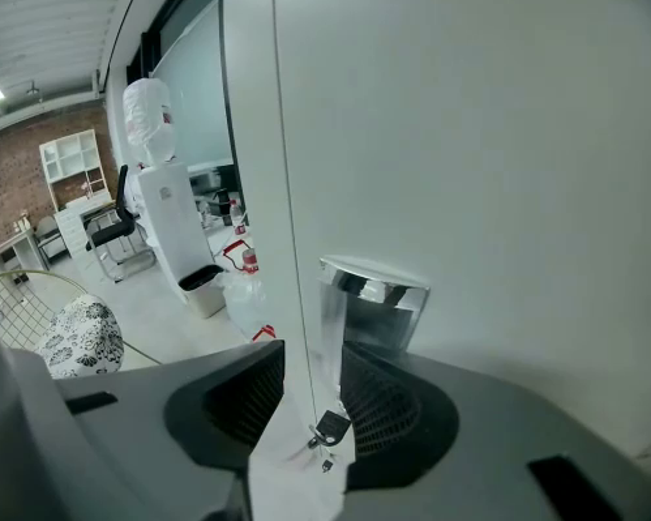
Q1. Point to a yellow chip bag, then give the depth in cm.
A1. No yellow chip bag in view, so I can't say.

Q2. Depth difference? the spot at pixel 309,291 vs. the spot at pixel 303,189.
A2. 4.0 cm

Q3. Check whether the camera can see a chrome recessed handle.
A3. yes

